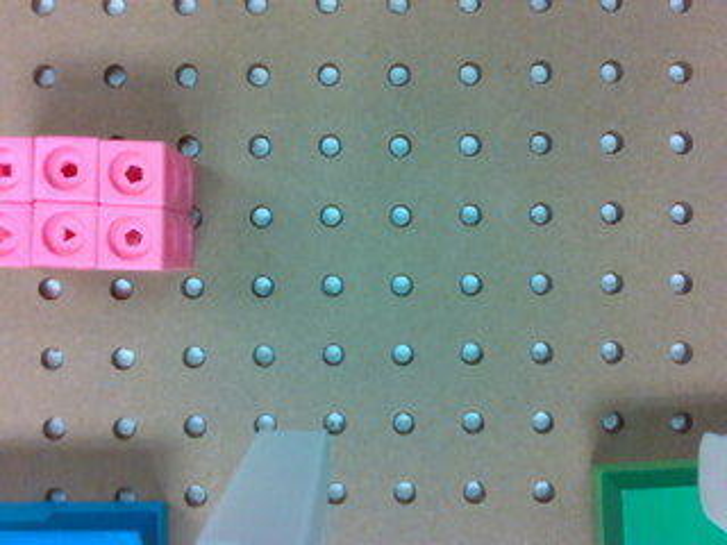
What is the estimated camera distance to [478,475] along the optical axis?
69 mm

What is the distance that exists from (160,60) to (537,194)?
0.14 metres

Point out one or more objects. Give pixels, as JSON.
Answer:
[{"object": "green block", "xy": [659, 505]}]

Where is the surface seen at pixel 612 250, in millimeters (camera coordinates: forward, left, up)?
(255, -90, 7)

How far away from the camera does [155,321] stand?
0.839 feet

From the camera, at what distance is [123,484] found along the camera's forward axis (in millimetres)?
257

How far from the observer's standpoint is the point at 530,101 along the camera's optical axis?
0.836ft

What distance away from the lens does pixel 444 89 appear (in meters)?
0.26

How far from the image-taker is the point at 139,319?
25.6 cm

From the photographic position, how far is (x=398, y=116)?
0.26 m

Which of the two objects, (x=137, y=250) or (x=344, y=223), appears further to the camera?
(x=344, y=223)

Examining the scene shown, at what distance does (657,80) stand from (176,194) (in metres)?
0.18

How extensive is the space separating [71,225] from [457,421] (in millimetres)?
177

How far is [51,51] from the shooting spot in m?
0.25

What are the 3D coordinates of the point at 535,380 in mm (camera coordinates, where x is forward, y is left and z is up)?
(52, -13, -8)

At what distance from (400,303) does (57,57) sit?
0.500 ft

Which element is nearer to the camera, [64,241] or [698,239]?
[64,241]
